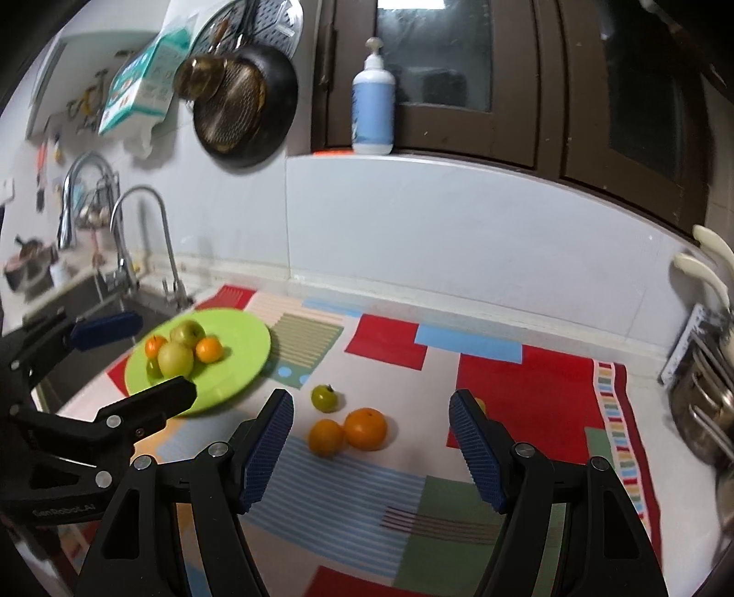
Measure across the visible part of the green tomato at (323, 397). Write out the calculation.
Actual size ≈ 3.3 cm
Edge pixels: (314, 387), (335, 410)
Apparent size = sqrt((335 - 314)^2 + (410 - 387)^2) = 31 px
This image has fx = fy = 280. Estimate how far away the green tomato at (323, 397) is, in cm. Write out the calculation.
Distance = focal length * actual size / apparent size = 280 * 3.3 / 31 = 29.8 cm
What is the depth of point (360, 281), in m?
0.444
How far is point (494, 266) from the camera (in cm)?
36.6
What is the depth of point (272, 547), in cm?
15.6
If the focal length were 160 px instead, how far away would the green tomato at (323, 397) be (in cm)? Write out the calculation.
Distance = focal length * actual size / apparent size = 160 * 3.3 / 31 = 17.0 cm
